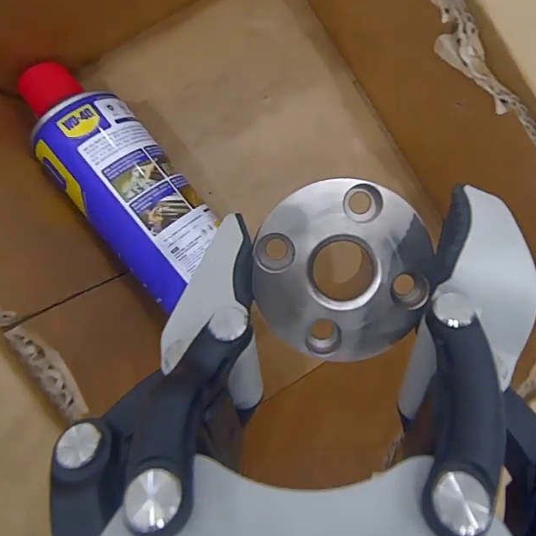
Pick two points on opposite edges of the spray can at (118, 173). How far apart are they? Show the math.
Real size: about 6.2 cm
Edge pixels: (78, 207), (157, 142)
Size in the image = sqrt((157 - 78)^2 + (207 - 142)^2) = 102 px
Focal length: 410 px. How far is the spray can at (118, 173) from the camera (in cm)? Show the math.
Depth = focal length * real size / size in the image = 410 * 6.2 / 102 = 24.9 cm
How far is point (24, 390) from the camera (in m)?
0.156
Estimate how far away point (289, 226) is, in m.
0.112
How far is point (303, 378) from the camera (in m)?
0.317
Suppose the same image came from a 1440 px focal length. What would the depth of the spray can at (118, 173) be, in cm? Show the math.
Depth = focal length * real size / size in the image = 1440 * 6.2 / 102 = 87.5 cm
